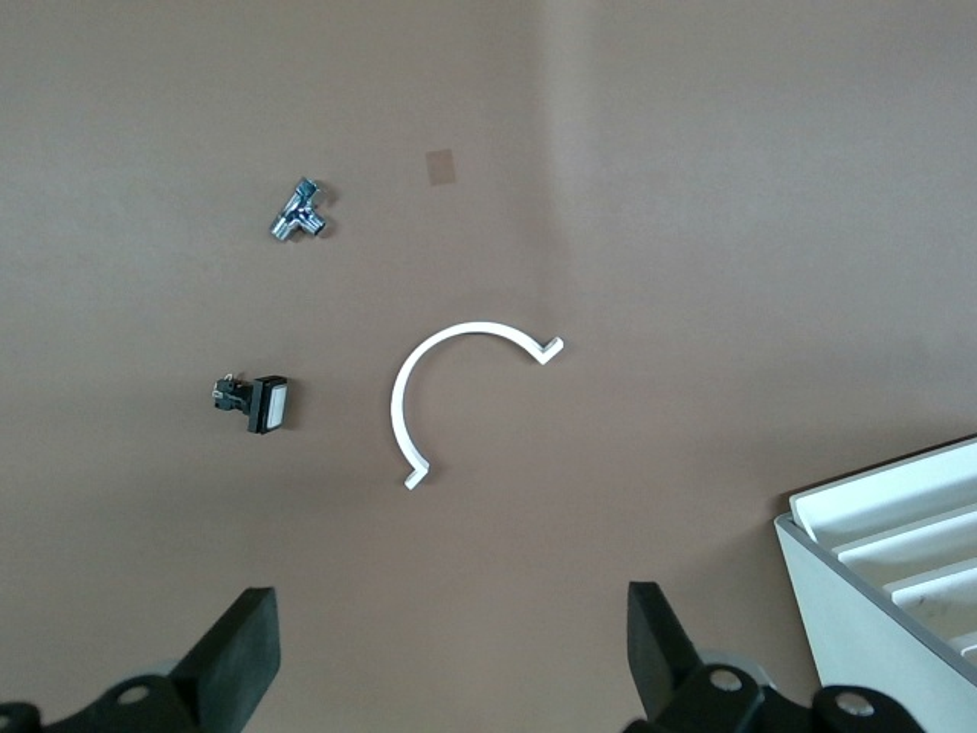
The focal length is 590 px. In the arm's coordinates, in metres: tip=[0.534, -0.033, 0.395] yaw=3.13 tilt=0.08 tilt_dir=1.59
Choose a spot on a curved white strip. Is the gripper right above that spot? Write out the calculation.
Curved white strip: at (480, 327)
Going straight down, the gripper lands at: (481, 366)
Error right in the image ~ 0.000 m
Error up in the image ~ 0.037 m
Image right, in the arm's axes = (cos(yaw), sin(yaw)) = (cos(3.13), sin(3.13)) = (-1.000, 0.012)
Image up, in the arm's axes = (-sin(yaw), cos(yaw)) = (-0.012, -1.000)
Move = error right * image right + error up * image up = 0.000 * (-1.000, 0.012) + 0.037 * (-0.012, -1.000) = (0.000, -0.037) m
Target = tip + move = (0.534, -0.033) + (0.000, -0.037) = (0.534, -0.070) m
Length of the move = sqrt(0.000**2 + (-0.037)**2) = 0.037 m
Lined up (within 0.02 m)? 0.037 >= 0.02, so no
